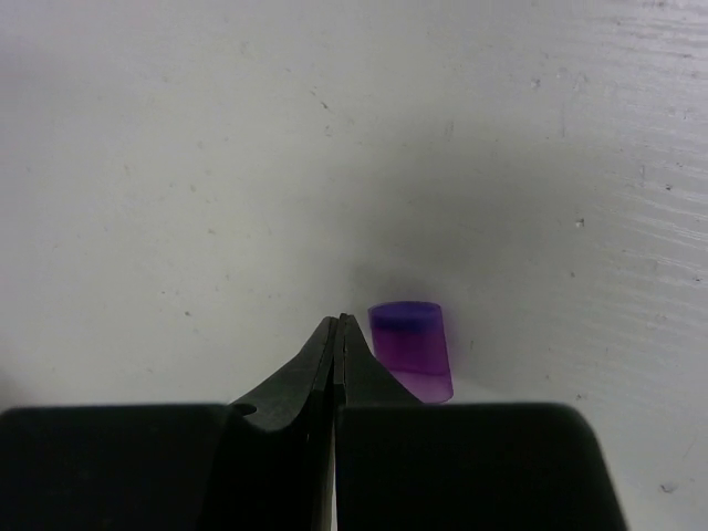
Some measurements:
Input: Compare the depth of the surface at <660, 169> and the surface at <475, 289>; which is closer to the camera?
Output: the surface at <660, 169>
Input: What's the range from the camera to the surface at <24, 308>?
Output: 296 millimetres
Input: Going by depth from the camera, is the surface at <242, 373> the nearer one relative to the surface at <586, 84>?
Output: no
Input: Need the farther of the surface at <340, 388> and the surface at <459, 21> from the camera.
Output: the surface at <459, 21>
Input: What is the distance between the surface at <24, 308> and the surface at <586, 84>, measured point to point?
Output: 348 millimetres
